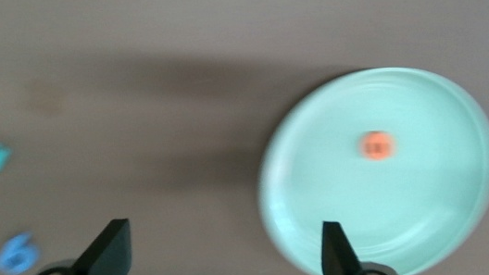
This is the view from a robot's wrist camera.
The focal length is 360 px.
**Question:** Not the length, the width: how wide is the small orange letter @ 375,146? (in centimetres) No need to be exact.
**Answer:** About 3 centimetres, judging by the image.

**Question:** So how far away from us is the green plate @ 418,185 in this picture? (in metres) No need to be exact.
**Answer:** Around 0.32 metres.

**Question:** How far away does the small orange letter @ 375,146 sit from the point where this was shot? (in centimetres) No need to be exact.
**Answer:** That's 30 centimetres.

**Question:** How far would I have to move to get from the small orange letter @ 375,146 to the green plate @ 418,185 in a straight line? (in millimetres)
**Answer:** Around 60 millimetres, point to point.

